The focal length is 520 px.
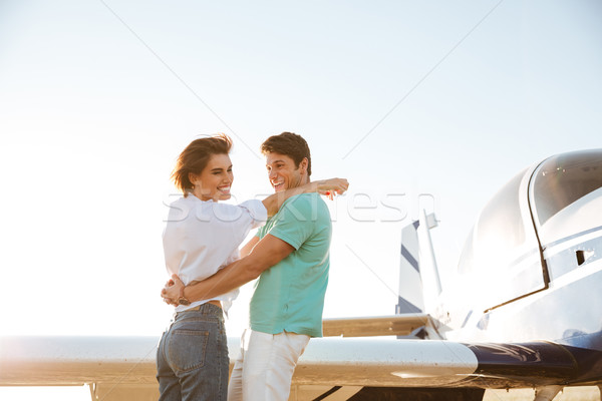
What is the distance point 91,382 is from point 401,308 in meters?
9.53

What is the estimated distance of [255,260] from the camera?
6.53 ft

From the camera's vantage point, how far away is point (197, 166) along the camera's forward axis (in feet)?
6.79

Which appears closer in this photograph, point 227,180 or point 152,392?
point 227,180

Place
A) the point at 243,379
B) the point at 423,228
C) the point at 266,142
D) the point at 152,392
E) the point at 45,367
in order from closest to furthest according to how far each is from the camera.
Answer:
the point at 243,379
the point at 266,142
the point at 45,367
the point at 152,392
the point at 423,228

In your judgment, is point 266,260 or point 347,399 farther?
point 347,399

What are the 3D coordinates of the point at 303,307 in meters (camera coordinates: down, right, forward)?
(0.42, 0.01, 2.02)

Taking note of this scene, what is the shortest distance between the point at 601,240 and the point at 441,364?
1.47 metres

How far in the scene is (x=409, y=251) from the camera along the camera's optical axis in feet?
42.1

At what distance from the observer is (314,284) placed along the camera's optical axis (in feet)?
6.86

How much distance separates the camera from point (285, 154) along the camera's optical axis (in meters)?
2.28

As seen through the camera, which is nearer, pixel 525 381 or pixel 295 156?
pixel 295 156

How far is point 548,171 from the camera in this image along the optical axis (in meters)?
4.52

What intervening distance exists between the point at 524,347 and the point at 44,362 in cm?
335

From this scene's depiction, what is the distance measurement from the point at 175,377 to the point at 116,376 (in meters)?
1.92

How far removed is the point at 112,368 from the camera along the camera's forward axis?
344cm

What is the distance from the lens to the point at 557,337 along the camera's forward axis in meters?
3.90

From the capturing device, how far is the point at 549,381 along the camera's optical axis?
12.4 feet

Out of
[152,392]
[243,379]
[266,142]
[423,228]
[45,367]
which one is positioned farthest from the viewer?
[423,228]

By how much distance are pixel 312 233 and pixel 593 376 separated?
280 centimetres

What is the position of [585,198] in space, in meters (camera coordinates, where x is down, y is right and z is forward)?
(-0.01, 2.26, 4.12)

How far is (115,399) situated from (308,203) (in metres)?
3.25

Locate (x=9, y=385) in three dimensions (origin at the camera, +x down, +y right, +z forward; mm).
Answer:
(1288, -2027, 3598)
